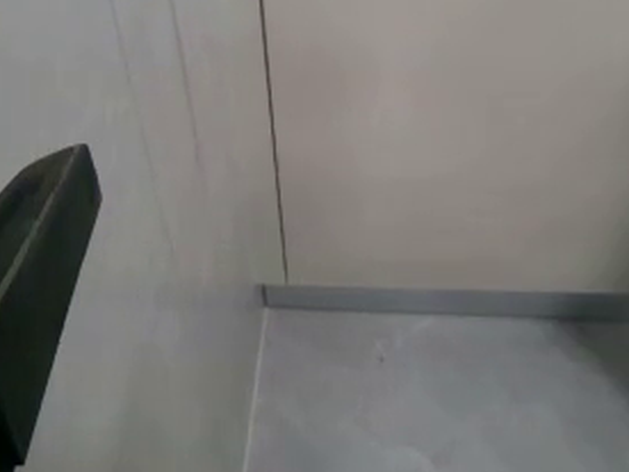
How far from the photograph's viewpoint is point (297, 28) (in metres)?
0.558

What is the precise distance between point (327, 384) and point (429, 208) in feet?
0.817

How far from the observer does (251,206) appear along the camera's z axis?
0.702m

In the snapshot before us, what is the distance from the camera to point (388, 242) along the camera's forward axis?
0.741 m

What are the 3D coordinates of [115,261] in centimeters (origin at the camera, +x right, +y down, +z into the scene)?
(-9.4, 1.1, 35.2)

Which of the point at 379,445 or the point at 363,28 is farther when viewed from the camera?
the point at 379,445

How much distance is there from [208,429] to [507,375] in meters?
0.394

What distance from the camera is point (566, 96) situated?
0.603 metres

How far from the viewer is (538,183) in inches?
26.56

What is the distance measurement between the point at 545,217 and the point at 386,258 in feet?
0.531

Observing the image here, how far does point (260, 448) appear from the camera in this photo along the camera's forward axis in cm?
78.4

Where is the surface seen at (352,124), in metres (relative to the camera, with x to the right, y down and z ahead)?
(0.032, -0.096, 0.632)

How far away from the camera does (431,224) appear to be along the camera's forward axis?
719 millimetres

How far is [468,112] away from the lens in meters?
0.619

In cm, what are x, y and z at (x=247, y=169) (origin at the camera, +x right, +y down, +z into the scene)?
(-6.0, -6.0, 66.4)

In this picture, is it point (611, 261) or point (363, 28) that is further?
point (611, 261)

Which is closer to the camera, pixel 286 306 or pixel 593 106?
pixel 593 106

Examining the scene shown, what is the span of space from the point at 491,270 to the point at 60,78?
0.575m

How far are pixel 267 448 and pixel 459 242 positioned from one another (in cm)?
29.1

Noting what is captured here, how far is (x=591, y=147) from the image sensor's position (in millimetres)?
640

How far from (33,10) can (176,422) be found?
30.8 cm
